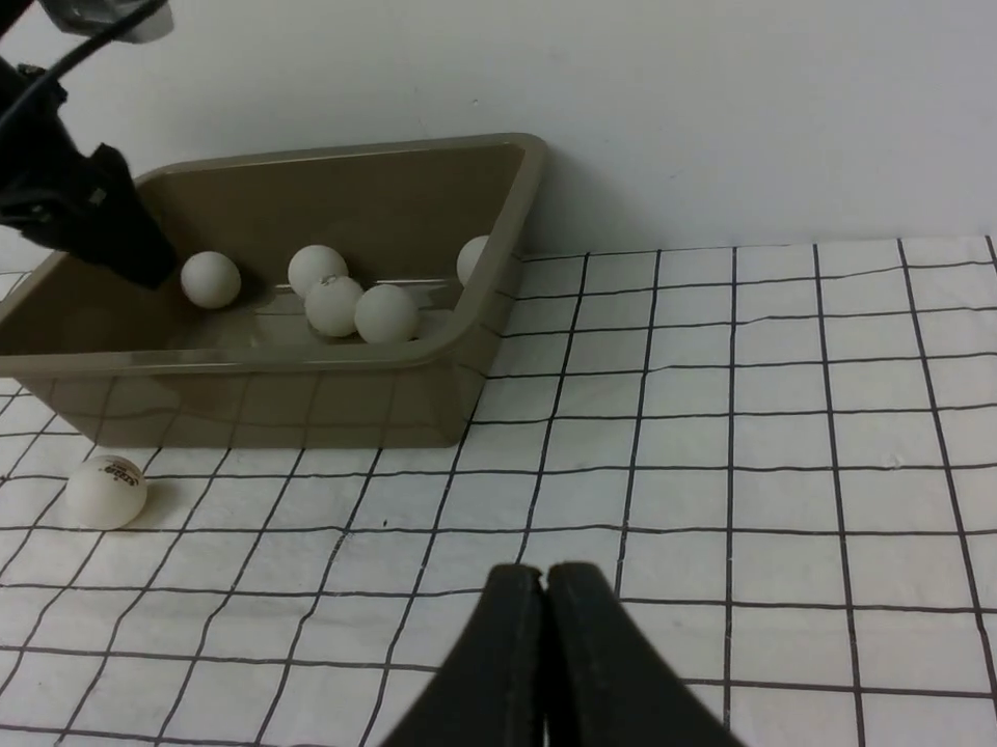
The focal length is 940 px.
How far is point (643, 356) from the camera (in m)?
0.542
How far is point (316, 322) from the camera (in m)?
0.606
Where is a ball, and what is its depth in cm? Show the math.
Pixel: (315, 263)
Edges: (289, 281), (337, 254)
Size in pixels = √((337 - 289)² + (281 - 254)²) = 55 px
True size ≈ 3.7 cm
Distance from the camera = focal length × true size / size in pixels = 940 × 3.7 / 55 = 63.2 cm
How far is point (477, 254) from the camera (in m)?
0.591
